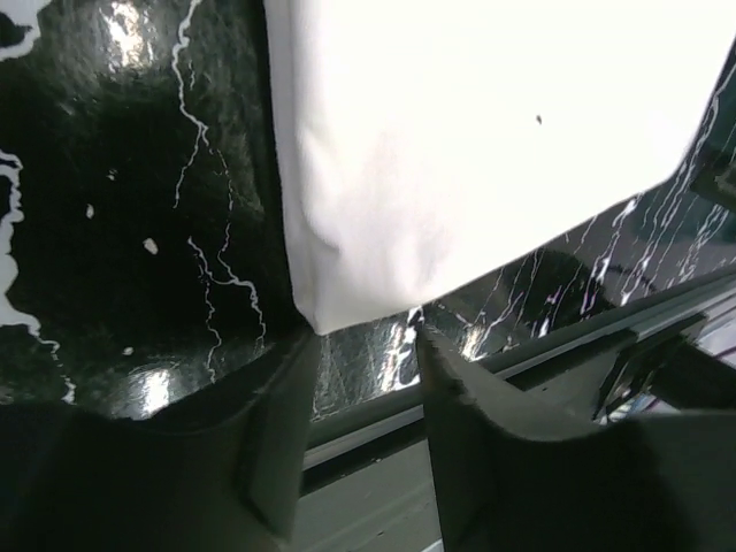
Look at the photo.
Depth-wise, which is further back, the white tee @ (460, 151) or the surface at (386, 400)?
The surface at (386, 400)
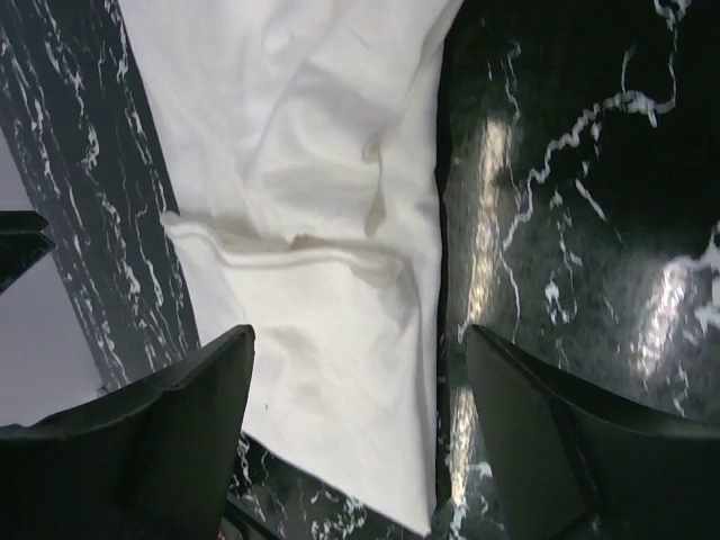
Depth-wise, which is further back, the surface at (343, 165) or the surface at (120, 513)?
The surface at (343, 165)
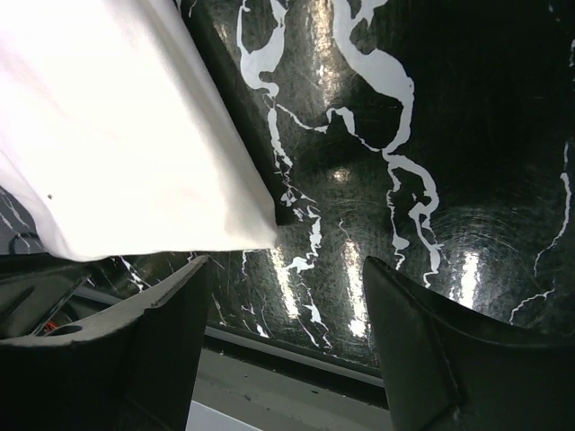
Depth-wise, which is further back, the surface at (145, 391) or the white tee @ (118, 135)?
The white tee @ (118, 135)
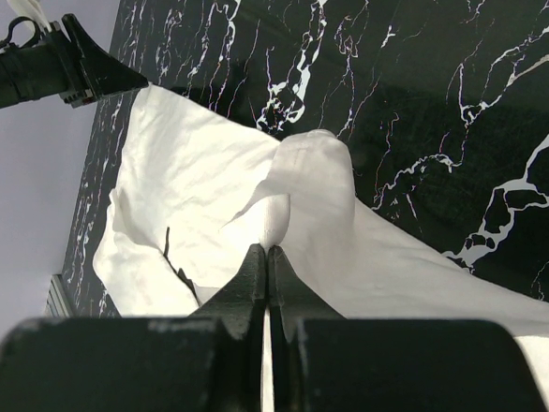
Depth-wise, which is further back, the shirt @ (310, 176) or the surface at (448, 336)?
The shirt @ (310, 176)
